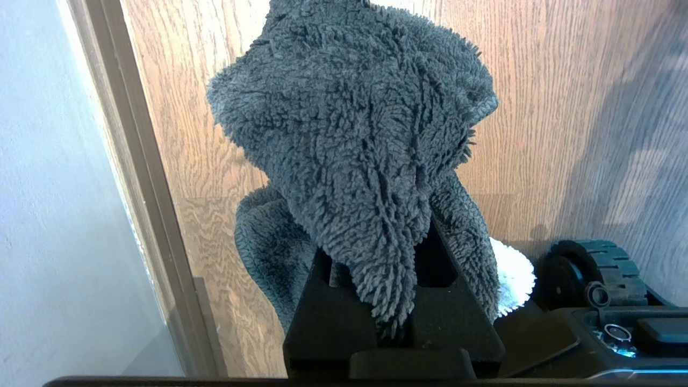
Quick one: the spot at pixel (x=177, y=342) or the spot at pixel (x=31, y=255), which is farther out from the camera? the spot at pixel (x=177, y=342)
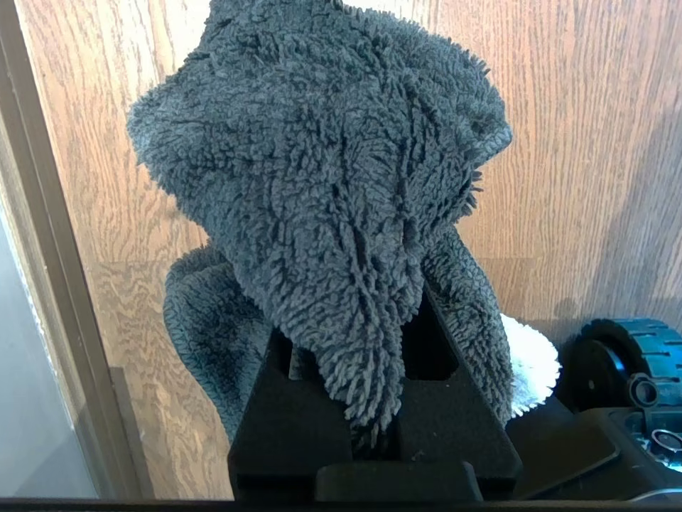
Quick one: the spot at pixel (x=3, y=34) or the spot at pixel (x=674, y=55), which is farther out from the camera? the spot at pixel (x=674, y=55)
